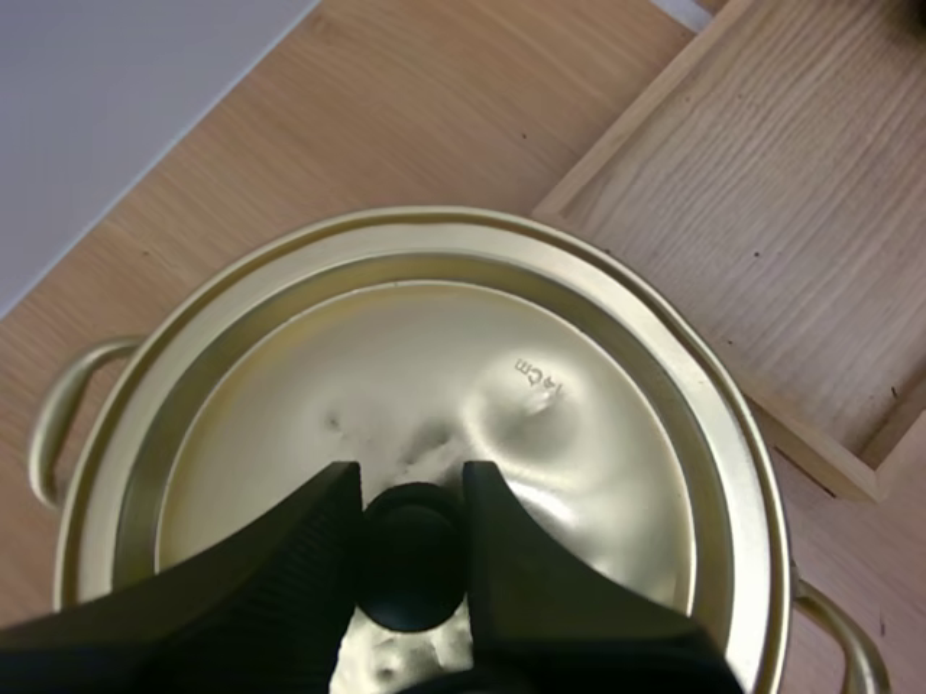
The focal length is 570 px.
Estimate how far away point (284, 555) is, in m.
0.08
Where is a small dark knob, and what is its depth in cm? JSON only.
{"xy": [413, 566], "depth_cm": 11.6}
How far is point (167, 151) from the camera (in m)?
0.25
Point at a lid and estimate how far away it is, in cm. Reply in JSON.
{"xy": [436, 392], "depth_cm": 14.6}
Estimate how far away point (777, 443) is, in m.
0.21
